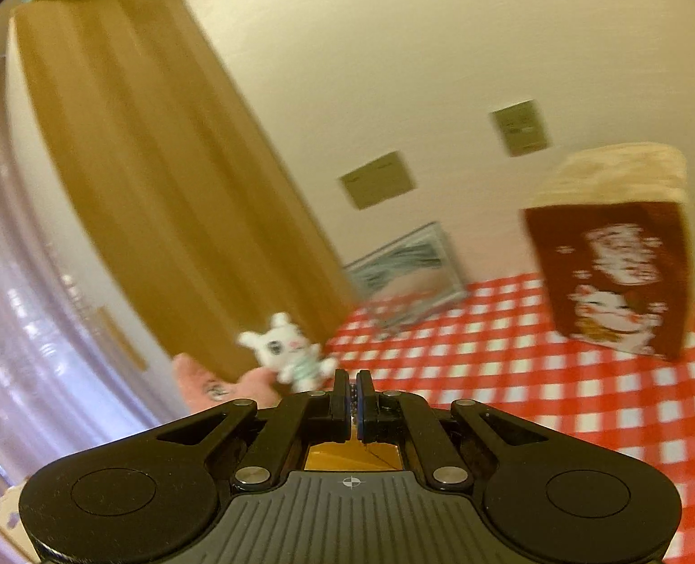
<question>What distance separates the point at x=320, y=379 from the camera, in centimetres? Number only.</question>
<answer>65.4</answer>
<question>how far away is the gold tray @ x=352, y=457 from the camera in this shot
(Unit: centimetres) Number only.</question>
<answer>43.9</answer>
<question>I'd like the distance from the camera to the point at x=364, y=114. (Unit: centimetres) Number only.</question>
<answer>64.3</answer>
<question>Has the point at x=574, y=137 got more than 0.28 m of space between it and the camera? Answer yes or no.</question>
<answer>yes</answer>
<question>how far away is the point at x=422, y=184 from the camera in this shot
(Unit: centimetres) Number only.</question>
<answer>67.1</answer>
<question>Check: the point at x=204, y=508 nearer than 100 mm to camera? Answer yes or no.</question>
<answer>yes</answer>
